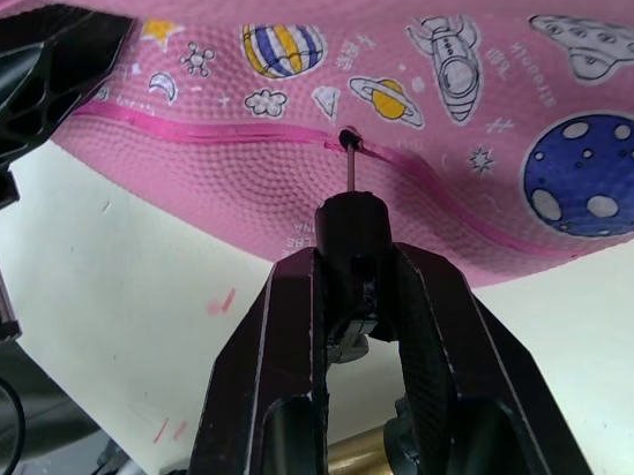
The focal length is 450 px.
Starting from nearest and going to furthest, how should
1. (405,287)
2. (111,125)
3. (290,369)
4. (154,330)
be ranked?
1. (290,369)
2. (405,287)
3. (111,125)
4. (154,330)

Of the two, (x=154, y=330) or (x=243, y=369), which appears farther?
(x=154, y=330)

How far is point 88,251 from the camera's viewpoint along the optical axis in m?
0.280

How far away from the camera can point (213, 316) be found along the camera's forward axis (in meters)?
0.246

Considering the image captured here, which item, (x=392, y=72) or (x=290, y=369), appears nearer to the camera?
(x=290, y=369)

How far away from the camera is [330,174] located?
0.117m

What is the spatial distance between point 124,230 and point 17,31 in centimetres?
20.4

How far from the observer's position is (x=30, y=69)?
0.078 metres

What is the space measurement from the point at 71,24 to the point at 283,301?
0.205 feet

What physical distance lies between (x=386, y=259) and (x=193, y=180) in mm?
57

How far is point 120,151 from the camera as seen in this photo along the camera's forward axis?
11.6 centimetres

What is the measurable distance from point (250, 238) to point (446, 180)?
5.8 cm

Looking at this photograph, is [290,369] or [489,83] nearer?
[290,369]

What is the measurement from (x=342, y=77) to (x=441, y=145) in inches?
1.07

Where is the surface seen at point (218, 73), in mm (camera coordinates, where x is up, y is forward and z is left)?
(38, 104, 23)

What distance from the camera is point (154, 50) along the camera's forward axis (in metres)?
0.099

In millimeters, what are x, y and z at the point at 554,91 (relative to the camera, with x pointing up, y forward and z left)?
(26, 80, -42)

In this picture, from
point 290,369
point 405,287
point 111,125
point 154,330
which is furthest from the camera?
point 154,330

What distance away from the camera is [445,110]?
0.095 m

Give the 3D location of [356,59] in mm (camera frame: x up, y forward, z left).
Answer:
(39, 98, -9)

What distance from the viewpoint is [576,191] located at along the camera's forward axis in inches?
3.38

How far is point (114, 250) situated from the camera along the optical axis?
0.272m

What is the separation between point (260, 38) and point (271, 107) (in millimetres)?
17
